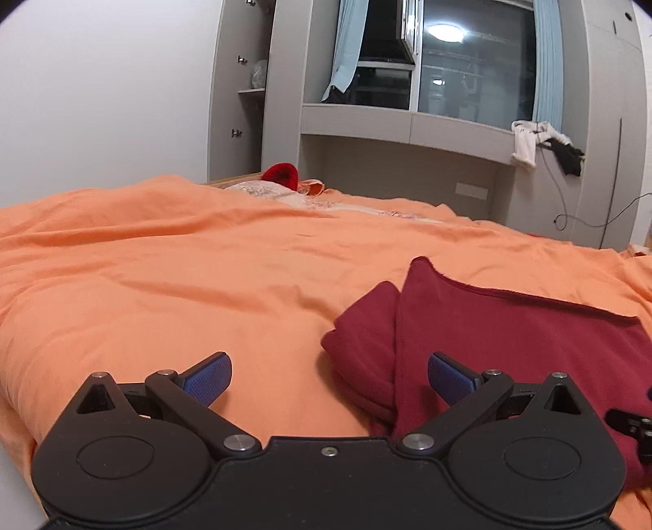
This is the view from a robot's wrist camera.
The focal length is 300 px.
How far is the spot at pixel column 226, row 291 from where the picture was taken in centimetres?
28.3
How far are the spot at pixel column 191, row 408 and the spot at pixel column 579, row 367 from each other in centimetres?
28.8
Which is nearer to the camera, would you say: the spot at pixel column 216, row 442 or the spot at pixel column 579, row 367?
spot at pixel column 216, row 442
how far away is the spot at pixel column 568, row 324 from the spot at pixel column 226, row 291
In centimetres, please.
37.7
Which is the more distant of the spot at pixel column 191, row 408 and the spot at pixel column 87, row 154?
spot at pixel column 87, row 154
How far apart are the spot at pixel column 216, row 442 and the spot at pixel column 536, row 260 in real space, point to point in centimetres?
64.5
